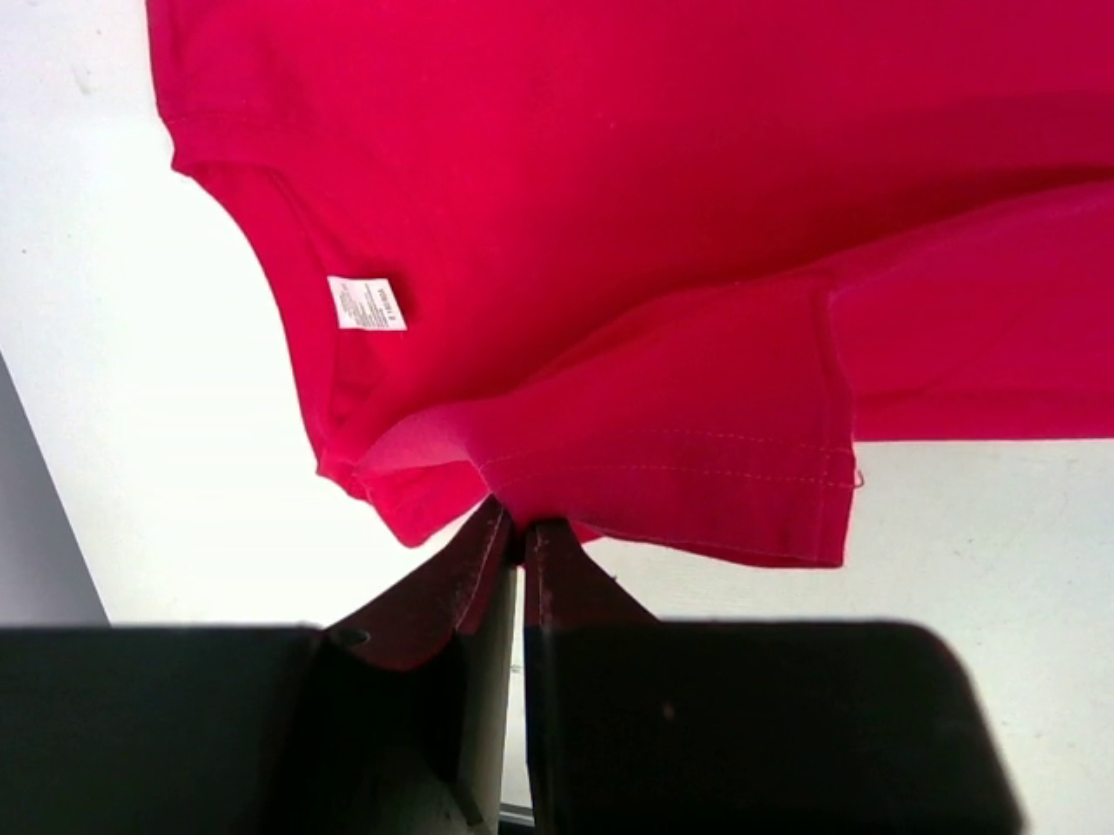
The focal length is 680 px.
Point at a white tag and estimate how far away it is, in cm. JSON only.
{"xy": [366, 300], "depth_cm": 29.8}
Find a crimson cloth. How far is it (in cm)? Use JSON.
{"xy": [702, 244], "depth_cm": 25.6}
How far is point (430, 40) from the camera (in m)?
0.24
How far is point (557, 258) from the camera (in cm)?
27.0
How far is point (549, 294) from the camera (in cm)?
27.6
